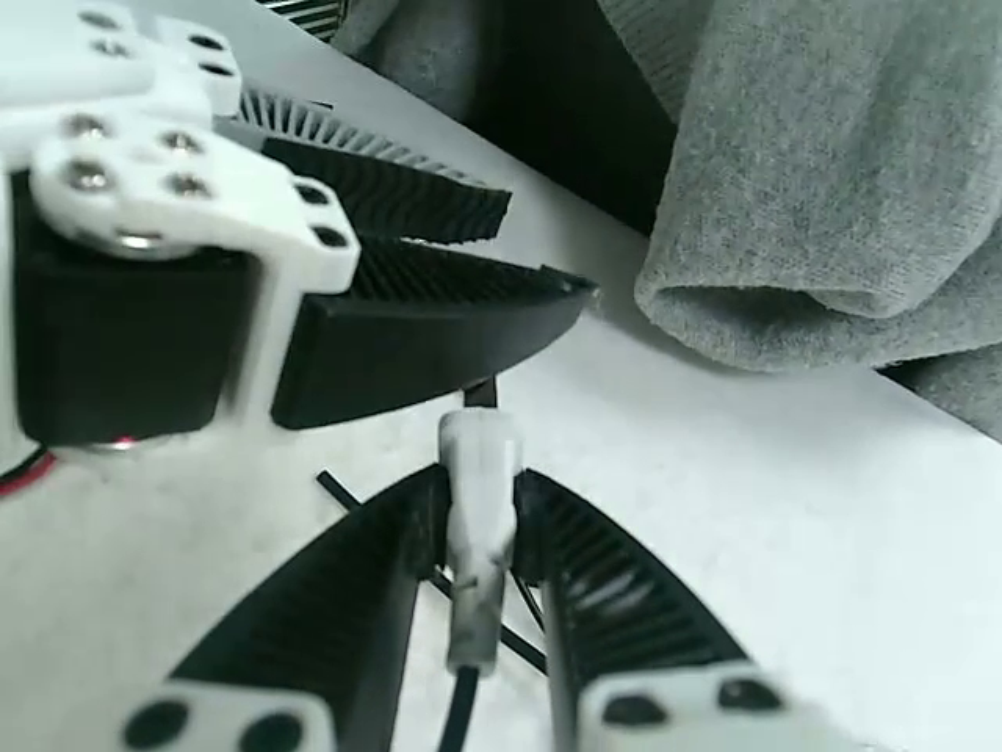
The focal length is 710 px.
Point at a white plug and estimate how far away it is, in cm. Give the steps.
Location: (476, 497)
Edge pixels: (480, 408), (480, 669)
Apparent size = 669 − 408 = 261 px
True size ≈ 4.4 cm
Depth = focal length × true size / apparent size = 710 × 4.4 / 261 = 12.0 cm
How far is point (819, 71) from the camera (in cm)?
29.9
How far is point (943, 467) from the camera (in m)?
0.42
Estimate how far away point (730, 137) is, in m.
0.32
